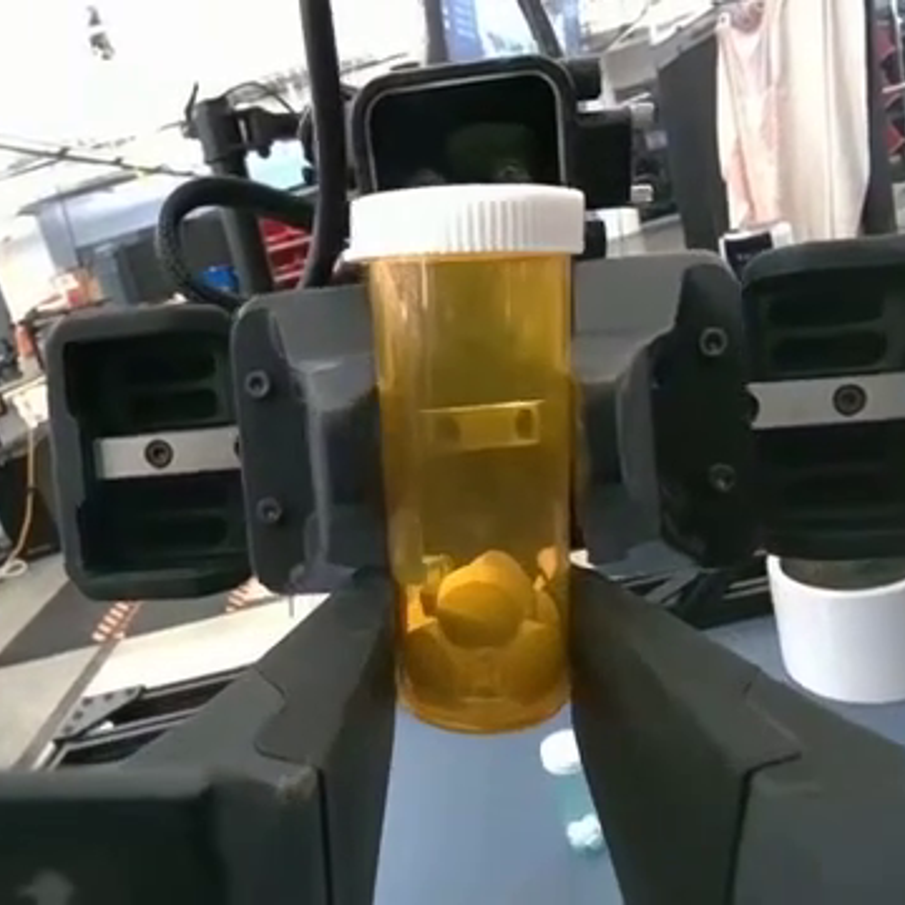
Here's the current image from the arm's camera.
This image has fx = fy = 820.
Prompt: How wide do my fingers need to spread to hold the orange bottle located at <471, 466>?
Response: 2.3 centimetres

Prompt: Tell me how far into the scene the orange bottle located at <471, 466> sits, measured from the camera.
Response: 9.4 centimetres

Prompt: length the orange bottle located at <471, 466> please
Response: 6.4 centimetres

